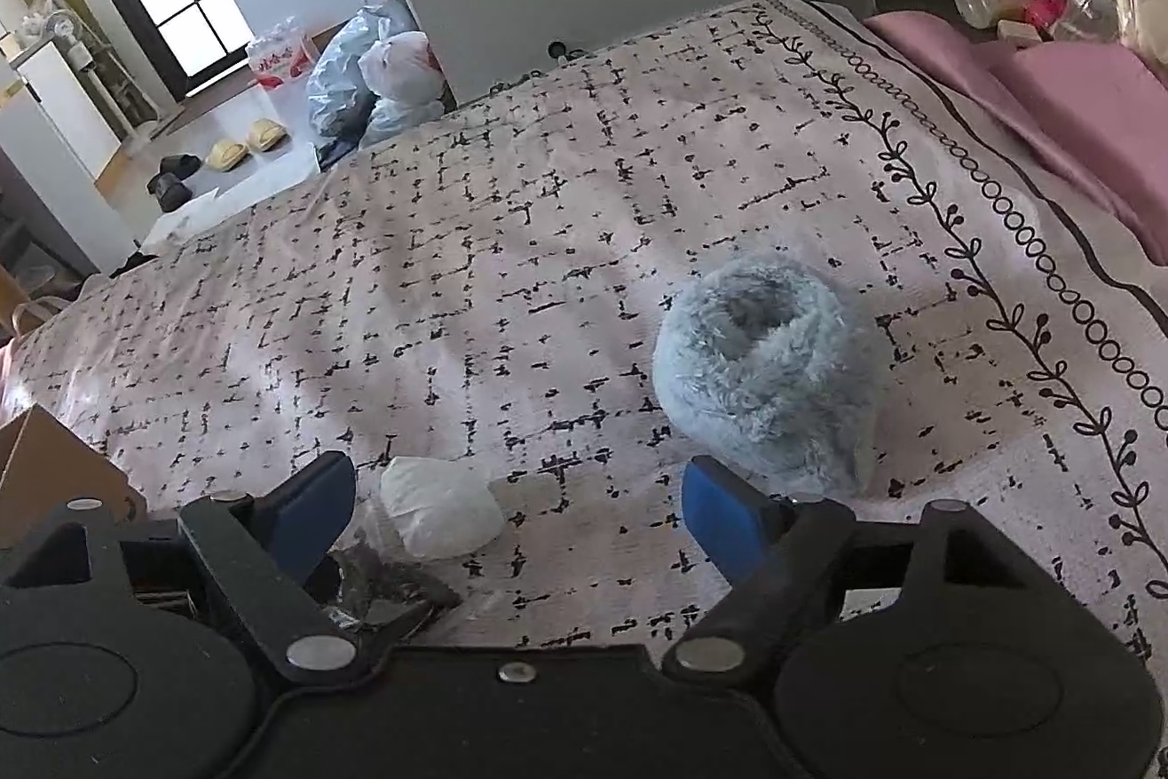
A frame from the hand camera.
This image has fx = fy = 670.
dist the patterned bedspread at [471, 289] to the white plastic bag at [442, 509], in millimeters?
171 millimeters
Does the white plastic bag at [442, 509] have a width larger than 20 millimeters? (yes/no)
Yes
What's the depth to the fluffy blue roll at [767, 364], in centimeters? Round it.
22 centimeters
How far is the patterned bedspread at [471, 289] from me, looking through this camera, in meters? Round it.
0.40 meters
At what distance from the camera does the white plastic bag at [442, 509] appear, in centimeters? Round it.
26 centimeters
